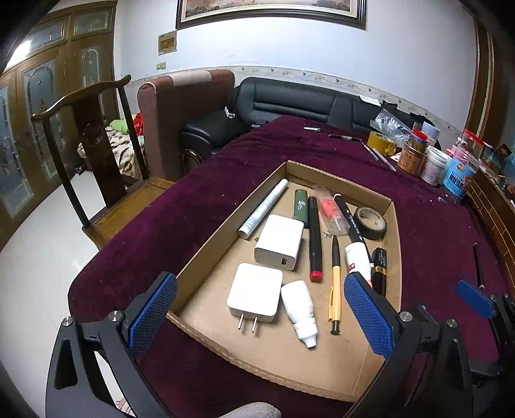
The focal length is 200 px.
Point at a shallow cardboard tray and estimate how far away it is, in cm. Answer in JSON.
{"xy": [338, 369], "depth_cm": 13.2}
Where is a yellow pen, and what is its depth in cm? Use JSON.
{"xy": [335, 298], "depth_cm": 18.3}
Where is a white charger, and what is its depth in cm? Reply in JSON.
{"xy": [277, 244], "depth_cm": 20.8}
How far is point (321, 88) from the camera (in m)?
1.292
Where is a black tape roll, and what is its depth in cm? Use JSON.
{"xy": [376, 231], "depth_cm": 24.8}
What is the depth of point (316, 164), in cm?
41.8
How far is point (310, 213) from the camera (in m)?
0.270
